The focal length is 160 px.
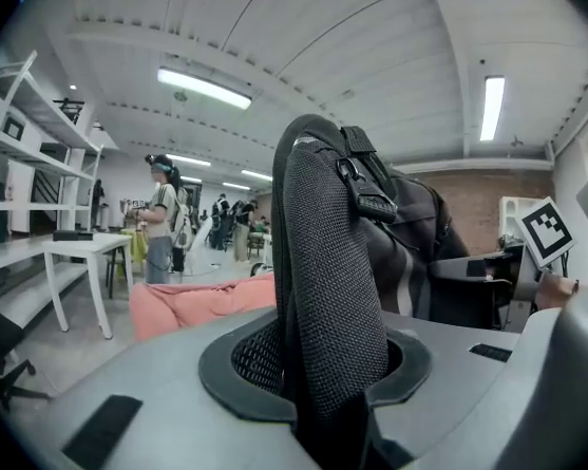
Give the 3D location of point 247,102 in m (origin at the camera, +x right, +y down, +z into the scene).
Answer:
(-0.604, -1.605, 1.581)

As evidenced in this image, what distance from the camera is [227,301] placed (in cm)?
48.9

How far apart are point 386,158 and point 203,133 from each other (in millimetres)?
4254

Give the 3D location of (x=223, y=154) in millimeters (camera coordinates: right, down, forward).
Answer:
(-2053, -2257, 4088)

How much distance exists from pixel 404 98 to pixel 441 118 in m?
0.731

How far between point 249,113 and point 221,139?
1361 millimetres

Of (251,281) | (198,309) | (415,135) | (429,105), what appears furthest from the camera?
(415,135)

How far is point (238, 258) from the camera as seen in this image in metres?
3.506

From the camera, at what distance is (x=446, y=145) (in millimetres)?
1948

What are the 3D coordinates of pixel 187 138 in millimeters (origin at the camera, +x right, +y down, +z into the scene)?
(-2626, -2267, 3136)

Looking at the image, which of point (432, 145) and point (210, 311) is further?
point (432, 145)

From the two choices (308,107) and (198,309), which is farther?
(308,107)

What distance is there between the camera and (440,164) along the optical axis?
6.861ft

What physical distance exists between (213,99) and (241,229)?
8.067 ft

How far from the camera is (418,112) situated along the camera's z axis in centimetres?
149.8

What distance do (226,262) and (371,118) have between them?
3883mm

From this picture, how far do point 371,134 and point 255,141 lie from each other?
2.454 meters

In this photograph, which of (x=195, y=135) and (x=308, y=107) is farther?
(x=195, y=135)

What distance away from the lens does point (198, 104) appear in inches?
77.27

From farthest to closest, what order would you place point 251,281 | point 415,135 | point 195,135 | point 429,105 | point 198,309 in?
point 195,135 > point 415,135 > point 429,105 > point 251,281 > point 198,309

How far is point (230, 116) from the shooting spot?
93.48 inches

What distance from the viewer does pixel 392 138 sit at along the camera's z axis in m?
2.343

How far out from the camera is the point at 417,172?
2.715m
